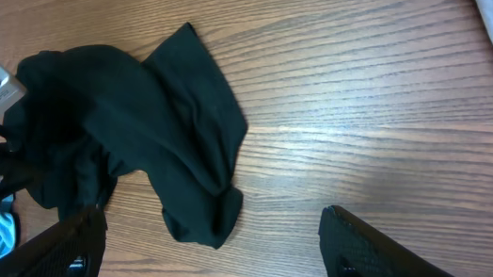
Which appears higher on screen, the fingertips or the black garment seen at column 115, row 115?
The black garment seen at column 115, row 115

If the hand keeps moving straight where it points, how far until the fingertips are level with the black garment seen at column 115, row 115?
25.7 cm

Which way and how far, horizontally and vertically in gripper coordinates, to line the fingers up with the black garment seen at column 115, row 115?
Left by 11.7 cm / down by 8.8 cm

